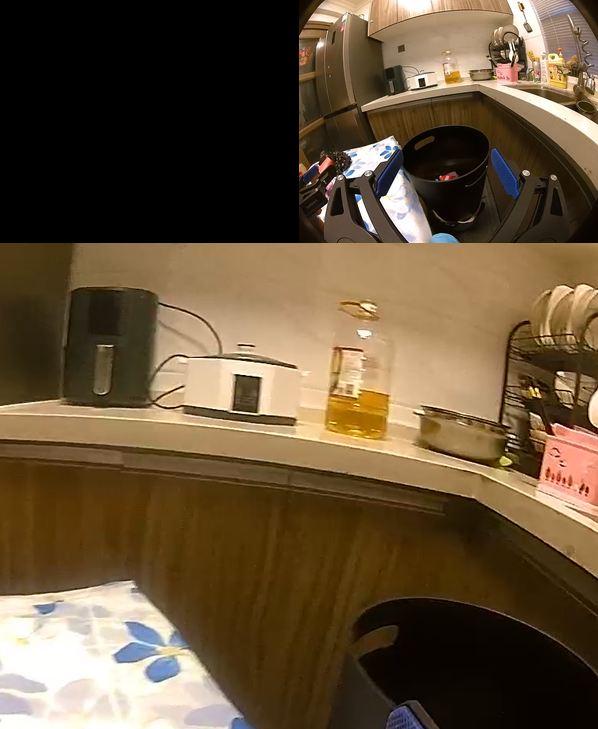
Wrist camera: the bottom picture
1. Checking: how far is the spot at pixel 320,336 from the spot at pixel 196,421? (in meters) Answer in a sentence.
A straight line from the spot at pixel 320,336 to the spot at pixel 196,421 would be 0.615 meters long.
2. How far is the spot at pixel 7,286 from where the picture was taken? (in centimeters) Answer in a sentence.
From the lens, the spot at pixel 7,286 is about 87.3 centimeters away.
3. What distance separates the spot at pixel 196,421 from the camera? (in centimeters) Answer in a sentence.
From the viewpoint of this photo, the spot at pixel 196,421 is 88.1 centimeters away.
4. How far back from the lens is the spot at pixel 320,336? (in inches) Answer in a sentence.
The spot at pixel 320,336 is at a depth of 52.9 inches.
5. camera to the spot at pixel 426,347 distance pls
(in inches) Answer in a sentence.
The camera sees the spot at pixel 426,347 at a depth of 54.5 inches.
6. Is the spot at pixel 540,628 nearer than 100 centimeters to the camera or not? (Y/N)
Y
